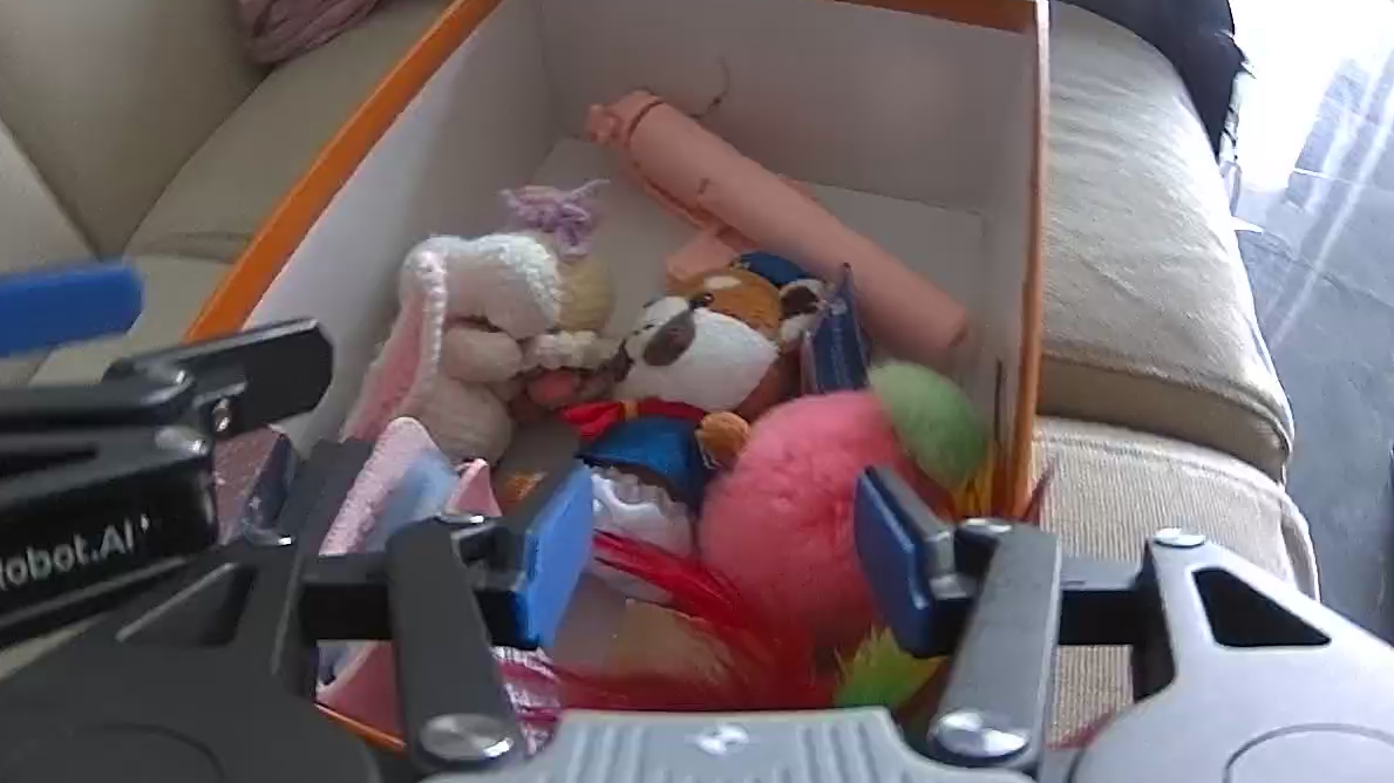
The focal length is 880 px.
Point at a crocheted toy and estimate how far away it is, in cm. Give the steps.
Location: (503, 306)
Edge pixels: (399, 285), (608, 358)
Apparent span = √((608 − 399)² + (358 − 285)²) = 221 px
Real span ≈ 7.4 cm
Depth = focal length × real span ÷ apparent span = 880 × 7.4 ÷ 221 = 29.5 cm
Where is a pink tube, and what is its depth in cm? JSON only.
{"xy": [692, 169], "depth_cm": 36.4}
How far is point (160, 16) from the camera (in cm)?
49.3
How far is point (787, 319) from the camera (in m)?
0.295
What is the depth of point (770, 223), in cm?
34.8
